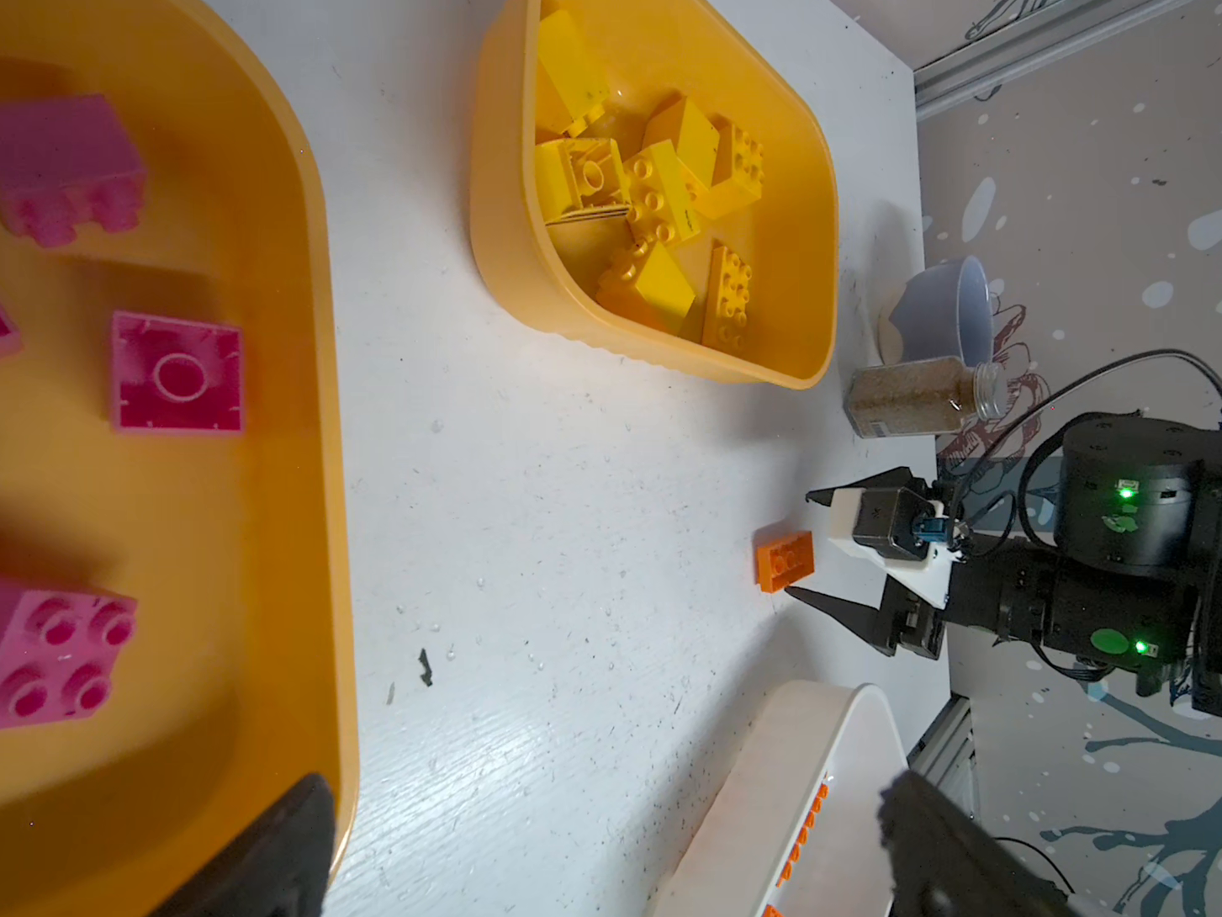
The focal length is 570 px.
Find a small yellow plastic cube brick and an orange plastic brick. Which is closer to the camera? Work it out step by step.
Small yellow plastic cube brick: at (647, 292), depth ≈ 29.5 cm
Orange plastic brick: at (787, 555), depth ≈ 42.9 cm
Compare the depths: 29.5 < 42.9
Closer: small yellow plastic cube brick
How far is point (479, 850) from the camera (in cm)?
26.3
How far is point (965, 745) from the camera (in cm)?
74.0
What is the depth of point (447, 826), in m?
0.252
